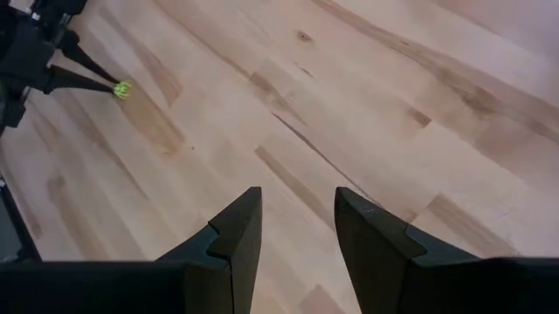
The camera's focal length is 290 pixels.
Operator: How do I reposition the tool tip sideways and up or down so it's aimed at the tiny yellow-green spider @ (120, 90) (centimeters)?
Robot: left 22.7 and up 0.5
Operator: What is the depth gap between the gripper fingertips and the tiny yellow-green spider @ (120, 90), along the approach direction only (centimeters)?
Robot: 30.1
